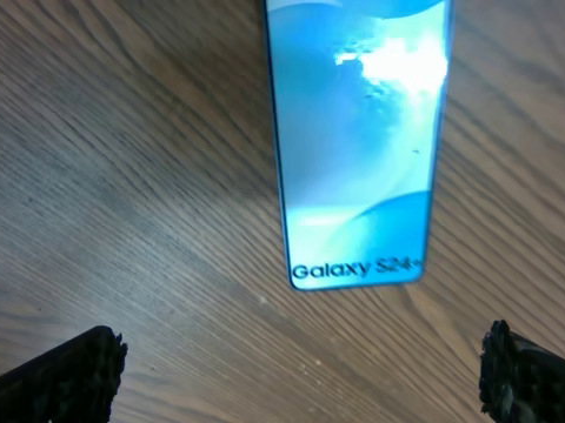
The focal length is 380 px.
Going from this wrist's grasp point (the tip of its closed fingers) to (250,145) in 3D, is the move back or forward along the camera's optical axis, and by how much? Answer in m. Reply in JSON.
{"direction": "forward", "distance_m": 0.087}

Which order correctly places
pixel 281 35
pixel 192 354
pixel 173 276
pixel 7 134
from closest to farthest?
pixel 281 35 < pixel 7 134 < pixel 173 276 < pixel 192 354

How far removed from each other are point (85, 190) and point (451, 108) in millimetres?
180

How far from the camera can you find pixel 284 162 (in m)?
0.178

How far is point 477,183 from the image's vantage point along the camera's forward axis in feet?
0.628

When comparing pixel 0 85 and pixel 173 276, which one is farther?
pixel 173 276

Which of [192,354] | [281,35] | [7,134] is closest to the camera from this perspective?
[281,35]

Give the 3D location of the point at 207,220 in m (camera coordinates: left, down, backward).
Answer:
(0.038, 0.005, -0.200)

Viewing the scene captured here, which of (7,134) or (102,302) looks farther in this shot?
(102,302)

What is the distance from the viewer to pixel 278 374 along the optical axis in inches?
10.00

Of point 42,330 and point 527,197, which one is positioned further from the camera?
point 42,330

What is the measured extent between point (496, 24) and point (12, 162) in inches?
8.95

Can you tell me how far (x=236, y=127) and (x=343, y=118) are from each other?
49 mm

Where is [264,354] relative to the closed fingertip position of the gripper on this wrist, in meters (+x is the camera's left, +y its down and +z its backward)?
(0.016, 0.058, -0.151)

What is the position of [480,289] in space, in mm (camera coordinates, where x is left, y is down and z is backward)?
(-120, 47, -223)

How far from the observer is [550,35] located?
159 mm

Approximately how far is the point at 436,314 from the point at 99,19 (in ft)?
0.763

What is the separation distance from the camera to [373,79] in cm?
15.9

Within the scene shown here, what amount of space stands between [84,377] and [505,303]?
0.764 feet

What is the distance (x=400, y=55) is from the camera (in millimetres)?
154

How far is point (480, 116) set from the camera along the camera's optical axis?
0.176 meters

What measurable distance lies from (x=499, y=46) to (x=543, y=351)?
5.57 inches

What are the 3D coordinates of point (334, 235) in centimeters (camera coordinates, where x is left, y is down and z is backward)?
(-2.7, 1.2, -19.5)

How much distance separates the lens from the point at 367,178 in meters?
0.179

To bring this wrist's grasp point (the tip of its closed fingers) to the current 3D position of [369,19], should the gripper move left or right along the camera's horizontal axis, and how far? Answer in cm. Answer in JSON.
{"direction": "right", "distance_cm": 2.9}

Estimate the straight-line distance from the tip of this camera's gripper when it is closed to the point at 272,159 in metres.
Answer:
0.108

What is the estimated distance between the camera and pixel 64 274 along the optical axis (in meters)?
0.216
